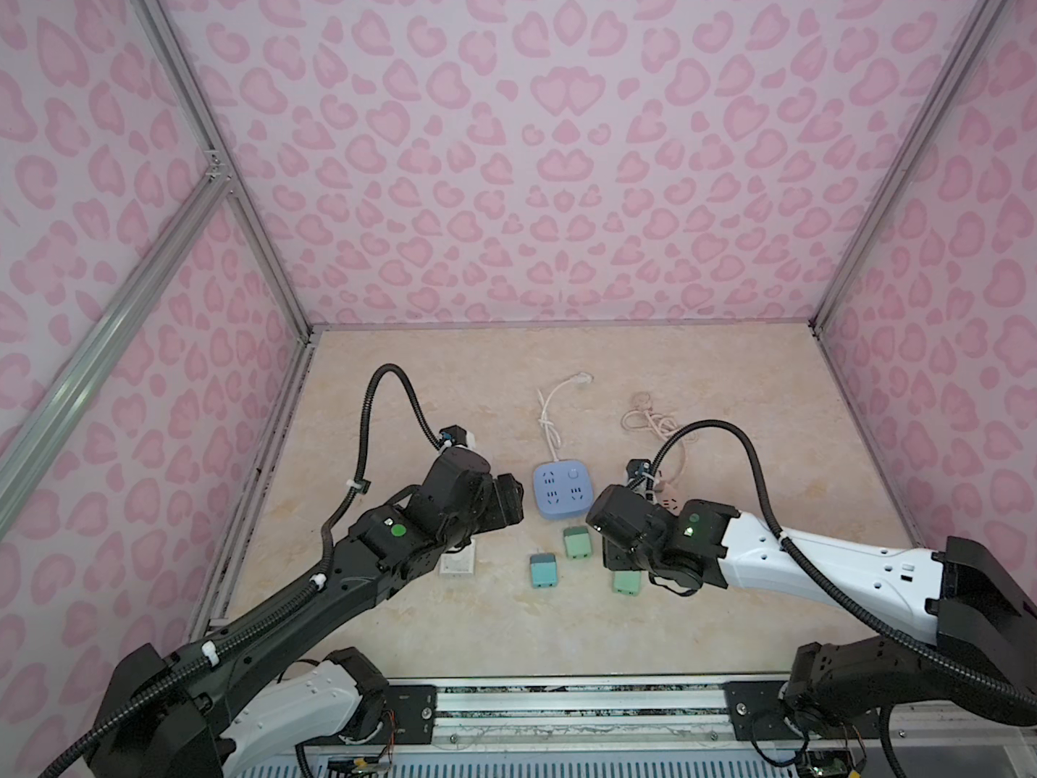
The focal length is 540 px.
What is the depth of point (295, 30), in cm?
81.2
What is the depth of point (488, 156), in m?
0.97
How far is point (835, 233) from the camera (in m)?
1.09
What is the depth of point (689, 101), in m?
0.90
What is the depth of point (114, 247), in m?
0.74
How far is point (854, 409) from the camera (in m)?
1.14
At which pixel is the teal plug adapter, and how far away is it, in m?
(544, 569), 0.862 m
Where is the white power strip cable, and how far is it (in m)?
(581, 378), 1.112 m
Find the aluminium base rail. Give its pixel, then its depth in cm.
(628, 721), 75.4 cm
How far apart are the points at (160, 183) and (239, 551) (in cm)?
60.4
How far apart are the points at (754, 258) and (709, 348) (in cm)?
20.9
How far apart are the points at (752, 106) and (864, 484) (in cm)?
69.1
